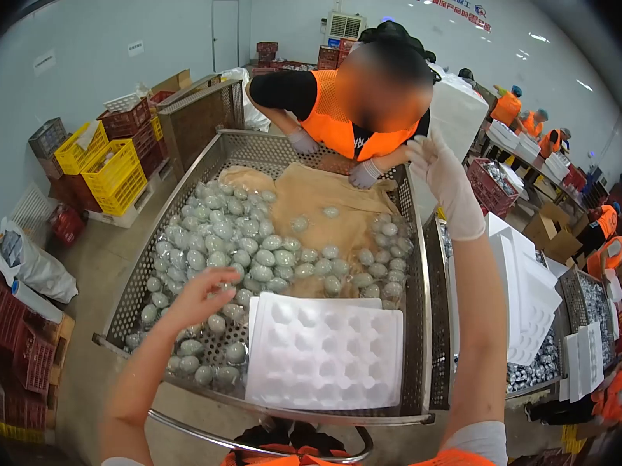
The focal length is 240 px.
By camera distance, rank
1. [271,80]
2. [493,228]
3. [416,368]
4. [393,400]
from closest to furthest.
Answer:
[393,400] → [416,368] → [271,80] → [493,228]

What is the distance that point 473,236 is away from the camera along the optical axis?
288mm

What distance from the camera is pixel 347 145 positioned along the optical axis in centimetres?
75.2

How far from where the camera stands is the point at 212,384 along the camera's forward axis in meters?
0.48

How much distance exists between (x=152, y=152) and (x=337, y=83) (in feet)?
7.31

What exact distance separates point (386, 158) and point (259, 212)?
479mm

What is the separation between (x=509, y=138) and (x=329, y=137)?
9.503ft

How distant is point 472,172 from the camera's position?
170.7 centimetres

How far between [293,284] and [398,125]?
0.58 metres

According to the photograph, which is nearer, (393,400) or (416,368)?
(393,400)

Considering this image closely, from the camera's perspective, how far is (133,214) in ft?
5.57

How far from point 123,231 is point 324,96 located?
2085 mm

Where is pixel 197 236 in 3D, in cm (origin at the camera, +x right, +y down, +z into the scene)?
(-31.7, 0.9, 61.4)

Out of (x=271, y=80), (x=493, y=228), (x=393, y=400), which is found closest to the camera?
(x=393, y=400)

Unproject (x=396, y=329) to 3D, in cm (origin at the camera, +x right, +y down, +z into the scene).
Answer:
(22.1, 24.8, 55.4)

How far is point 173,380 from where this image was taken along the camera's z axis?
34.6 centimetres

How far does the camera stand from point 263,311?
1.625 ft

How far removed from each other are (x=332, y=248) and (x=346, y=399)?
45.2 cm

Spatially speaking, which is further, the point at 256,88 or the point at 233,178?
the point at 233,178

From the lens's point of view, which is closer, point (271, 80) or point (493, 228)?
point (271, 80)

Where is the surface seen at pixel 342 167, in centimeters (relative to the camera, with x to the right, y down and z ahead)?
(13.4, -27.8, 97.5)

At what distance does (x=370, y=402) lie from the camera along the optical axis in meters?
0.45

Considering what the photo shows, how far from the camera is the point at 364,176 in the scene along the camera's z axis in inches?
33.75
